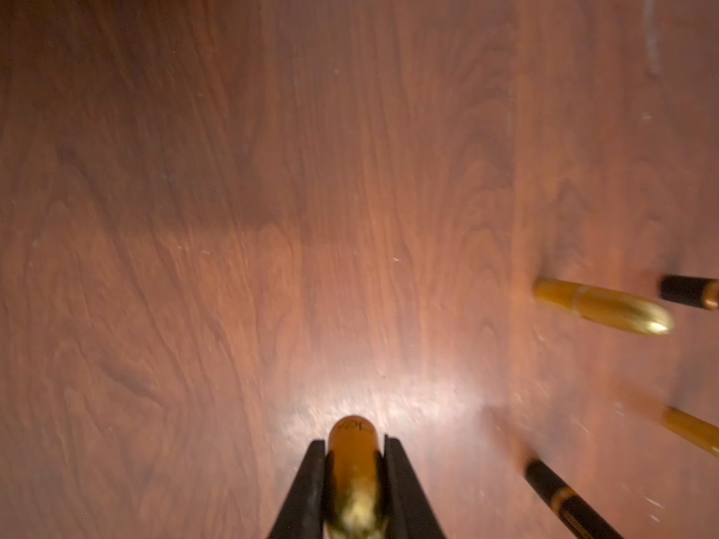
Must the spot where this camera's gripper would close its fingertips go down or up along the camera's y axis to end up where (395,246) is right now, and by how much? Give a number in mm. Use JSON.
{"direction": "up", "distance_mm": 66}

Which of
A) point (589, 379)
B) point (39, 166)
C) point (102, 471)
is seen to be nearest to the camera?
point (39, 166)

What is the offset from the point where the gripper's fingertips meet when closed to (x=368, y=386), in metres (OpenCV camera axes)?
(0.006, 0.021, 0.109)

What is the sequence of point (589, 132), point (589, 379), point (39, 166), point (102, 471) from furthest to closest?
point (589, 379), point (589, 132), point (102, 471), point (39, 166)

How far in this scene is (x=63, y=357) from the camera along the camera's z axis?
169 mm

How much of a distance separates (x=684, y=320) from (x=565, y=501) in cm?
17.0

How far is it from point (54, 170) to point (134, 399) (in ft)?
0.412

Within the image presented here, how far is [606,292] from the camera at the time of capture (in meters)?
0.172

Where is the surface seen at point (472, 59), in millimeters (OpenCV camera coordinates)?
(69, -121, 189)

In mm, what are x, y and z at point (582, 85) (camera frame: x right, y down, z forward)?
(147, -114, 204)

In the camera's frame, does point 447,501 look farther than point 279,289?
Yes

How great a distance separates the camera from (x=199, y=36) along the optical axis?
0.532 ft

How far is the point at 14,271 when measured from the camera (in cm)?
16.0

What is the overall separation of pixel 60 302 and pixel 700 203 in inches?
17.10

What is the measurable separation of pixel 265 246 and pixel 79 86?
11.8 cm

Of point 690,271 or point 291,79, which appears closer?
point 291,79

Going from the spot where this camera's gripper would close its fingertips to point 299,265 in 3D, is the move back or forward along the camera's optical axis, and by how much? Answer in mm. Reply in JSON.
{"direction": "forward", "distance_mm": 91}

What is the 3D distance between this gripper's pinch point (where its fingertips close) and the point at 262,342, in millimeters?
111

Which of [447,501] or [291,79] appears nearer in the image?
[291,79]

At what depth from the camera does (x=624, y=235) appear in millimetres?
225

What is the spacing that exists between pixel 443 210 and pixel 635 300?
0.111 meters

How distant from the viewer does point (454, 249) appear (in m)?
0.202

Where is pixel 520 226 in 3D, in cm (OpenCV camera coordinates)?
(11.0, -2.7, 20.9)

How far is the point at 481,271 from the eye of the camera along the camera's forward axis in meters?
0.208

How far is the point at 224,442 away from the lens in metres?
0.190

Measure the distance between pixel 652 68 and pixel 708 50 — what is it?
4.6 centimetres

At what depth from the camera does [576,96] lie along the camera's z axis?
204mm
